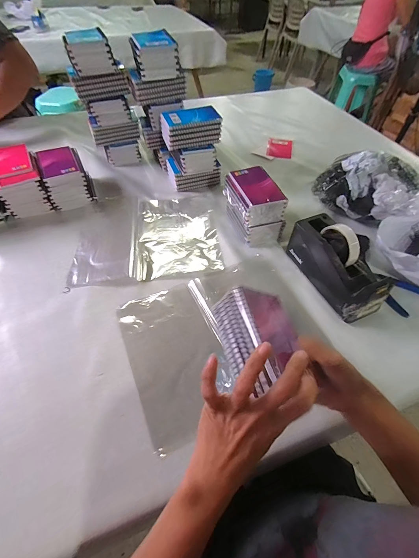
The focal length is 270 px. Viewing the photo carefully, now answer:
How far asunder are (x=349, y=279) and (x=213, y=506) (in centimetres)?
39.1

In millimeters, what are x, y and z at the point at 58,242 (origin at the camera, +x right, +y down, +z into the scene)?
(-343, -82, 603)

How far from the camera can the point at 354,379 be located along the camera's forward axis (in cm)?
31.1

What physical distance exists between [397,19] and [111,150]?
7.419ft

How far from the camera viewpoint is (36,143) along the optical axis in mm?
866

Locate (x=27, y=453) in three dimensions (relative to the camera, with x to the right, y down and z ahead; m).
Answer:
(-0.243, 0.234, 0.355)

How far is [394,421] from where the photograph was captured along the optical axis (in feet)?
1.00

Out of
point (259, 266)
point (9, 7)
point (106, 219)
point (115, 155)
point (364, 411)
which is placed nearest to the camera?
point (364, 411)

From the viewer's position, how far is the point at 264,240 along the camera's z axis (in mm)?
601

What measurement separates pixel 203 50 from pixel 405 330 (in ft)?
7.29

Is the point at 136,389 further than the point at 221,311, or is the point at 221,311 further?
the point at 136,389

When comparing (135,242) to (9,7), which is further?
(9,7)

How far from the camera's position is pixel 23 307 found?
506 millimetres

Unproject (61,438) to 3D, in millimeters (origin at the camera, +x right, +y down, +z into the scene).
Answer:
(-203, 219, 365)

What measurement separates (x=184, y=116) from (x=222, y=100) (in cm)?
63.6

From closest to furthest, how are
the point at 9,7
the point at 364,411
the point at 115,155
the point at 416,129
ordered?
the point at 364,411, the point at 115,155, the point at 416,129, the point at 9,7

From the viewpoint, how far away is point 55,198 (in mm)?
634

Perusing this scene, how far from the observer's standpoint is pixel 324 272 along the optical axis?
19.77 inches

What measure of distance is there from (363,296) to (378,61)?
2.34 metres

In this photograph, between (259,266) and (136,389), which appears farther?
(259,266)

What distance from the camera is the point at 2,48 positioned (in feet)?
2.45

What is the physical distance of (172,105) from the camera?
2.226 ft

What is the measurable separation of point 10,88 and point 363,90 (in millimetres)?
2273
